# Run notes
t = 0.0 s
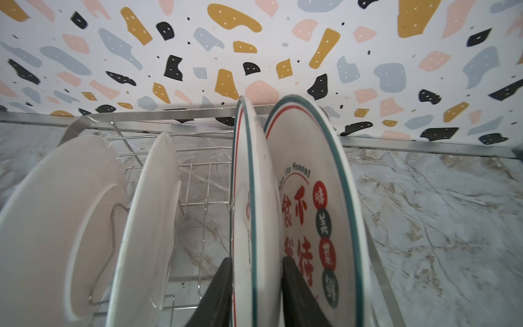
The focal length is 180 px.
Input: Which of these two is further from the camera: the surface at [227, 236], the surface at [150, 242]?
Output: The surface at [227, 236] is further.
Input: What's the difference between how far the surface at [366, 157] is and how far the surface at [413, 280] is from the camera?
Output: 9.0 cm behind.
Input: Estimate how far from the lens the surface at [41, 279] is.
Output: 10.1 cm from the camera.
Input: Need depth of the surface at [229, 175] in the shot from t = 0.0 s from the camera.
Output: The surface at [229, 175] in the shot from t = 0.0 s sits about 30.6 cm away.
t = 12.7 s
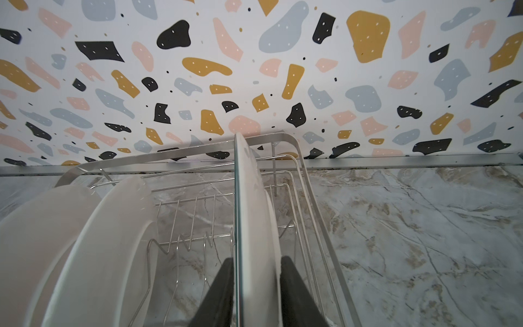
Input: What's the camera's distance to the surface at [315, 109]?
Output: Close to 29.3 cm.
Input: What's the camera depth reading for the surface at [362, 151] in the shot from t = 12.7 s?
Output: About 35.2 cm.
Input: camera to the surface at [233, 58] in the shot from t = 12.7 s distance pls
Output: Somewhere near 24.4 cm.
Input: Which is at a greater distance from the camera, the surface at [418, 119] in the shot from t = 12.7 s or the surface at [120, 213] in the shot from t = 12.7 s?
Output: The surface at [418, 119] in the shot from t = 12.7 s sits farther back.
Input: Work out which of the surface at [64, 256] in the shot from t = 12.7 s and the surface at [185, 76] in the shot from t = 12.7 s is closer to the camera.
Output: Pretty sure it's the surface at [64, 256] in the shot from t = 12.7 s.
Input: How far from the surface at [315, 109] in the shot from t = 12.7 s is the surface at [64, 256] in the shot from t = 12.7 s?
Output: About 32.4 cm apart.
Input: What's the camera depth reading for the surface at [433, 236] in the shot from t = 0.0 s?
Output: Its depth is about 25.7 cm.
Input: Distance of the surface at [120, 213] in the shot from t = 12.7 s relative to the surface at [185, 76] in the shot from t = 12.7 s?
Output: Somewhere around 19.7 cm.
